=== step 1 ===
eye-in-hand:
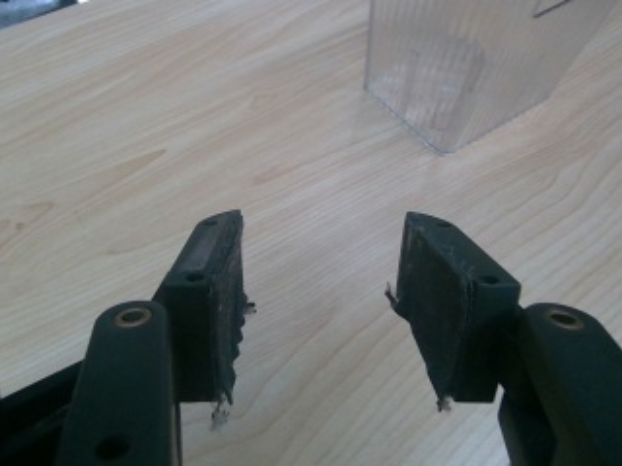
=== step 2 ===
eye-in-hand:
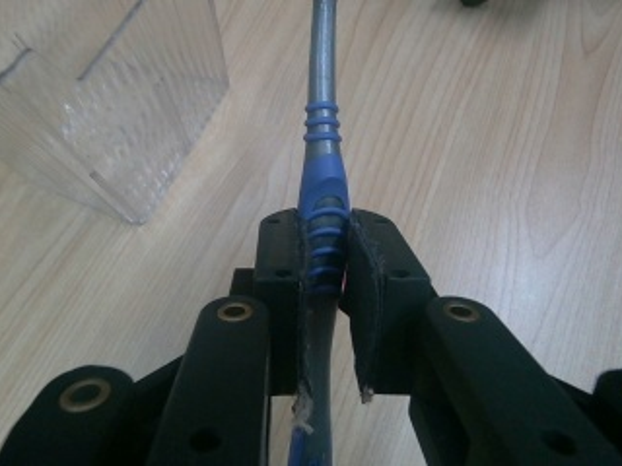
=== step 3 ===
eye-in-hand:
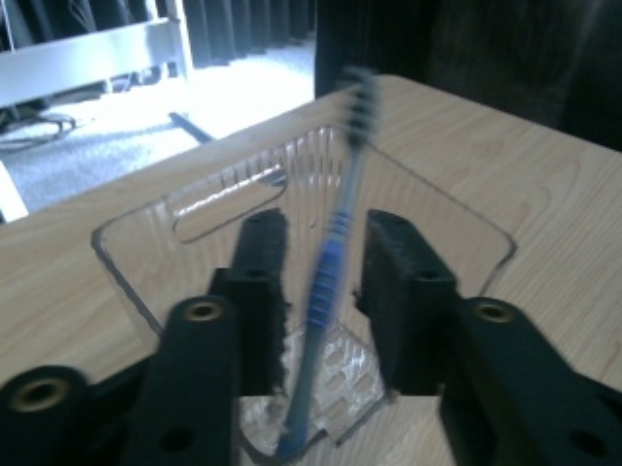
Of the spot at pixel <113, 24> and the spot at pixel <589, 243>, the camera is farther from the spot at pixel <113, 24>.
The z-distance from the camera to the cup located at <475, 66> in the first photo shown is 0.20m.
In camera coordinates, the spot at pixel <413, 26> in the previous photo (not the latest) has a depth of 0.25m.
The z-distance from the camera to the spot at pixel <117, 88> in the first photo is 0.29m.
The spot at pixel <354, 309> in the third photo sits 0.24m from the camera.
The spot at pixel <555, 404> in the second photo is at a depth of 0.05m.
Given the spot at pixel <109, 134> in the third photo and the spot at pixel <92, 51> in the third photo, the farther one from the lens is the spot at pixel <109, 134> in the third photo.
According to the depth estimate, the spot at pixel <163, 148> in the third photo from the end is 0.26m from the camera.
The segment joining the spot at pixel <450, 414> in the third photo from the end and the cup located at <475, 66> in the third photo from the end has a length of 0.16m.
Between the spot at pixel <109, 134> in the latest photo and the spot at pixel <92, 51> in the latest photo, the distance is 0.33m.
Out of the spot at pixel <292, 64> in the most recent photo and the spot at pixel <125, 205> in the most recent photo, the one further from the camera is the spot at pixel <292, 64> in the most recent photo.
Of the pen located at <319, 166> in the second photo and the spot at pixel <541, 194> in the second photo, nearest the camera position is the pen located at <319, 166> in the second photo.
